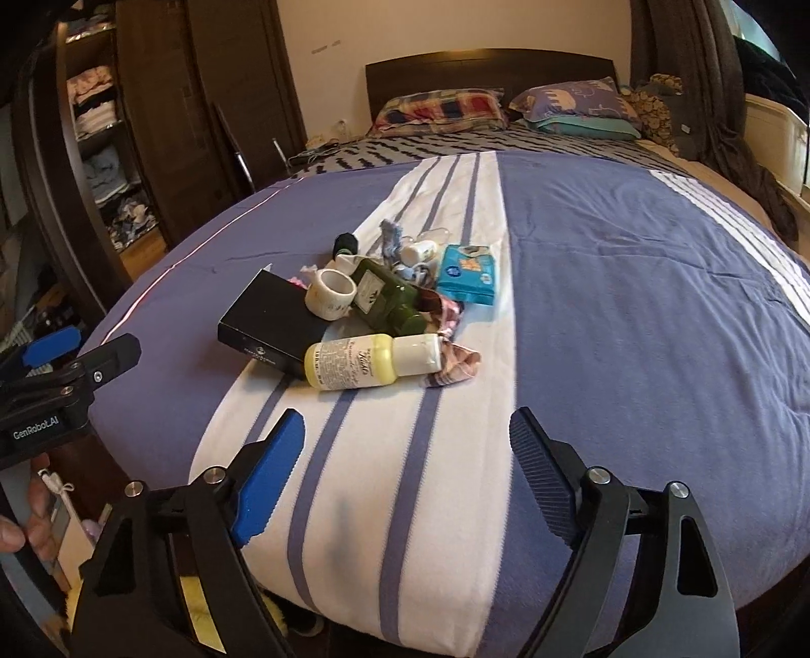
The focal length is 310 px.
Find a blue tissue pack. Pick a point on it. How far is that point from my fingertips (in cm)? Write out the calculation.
Where the fingertips would meet: at (406, 420), depth ≈ 12.9 cm
Blue tissue pack: at (469, 274), depth ≈ 22.1 cm
Ahead = object depth - fingertip depth = 22.1 - 12.9 = 9.2 cm
Right of the fingertips ≈ 4.6 cm
Down from the fingertips ≈ -8.0 cm
Total distance = √(ahead² + right² + down²) = √(9.2² + 4.6² + (-8.0)²) = 13.0 cm
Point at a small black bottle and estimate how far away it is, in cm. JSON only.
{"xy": [346, 244], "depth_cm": 32.6}
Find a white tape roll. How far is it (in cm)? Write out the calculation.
Pixel: (332, 294)
Edges: (310, 284), (350, 304)
Size in pixels = √((350 - 310)² + (304 - 284)²) = 45 px
Physical size ≈ 3.2 cm
Distance from the camera = focal length · physical size / size in pixels = 310 · 3.2 / 45 = 22.0 cm
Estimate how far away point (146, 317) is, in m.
0.354
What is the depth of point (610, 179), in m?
0.477
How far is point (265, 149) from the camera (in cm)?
143.9
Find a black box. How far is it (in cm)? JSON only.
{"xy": [274, 327], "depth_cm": 20.1}
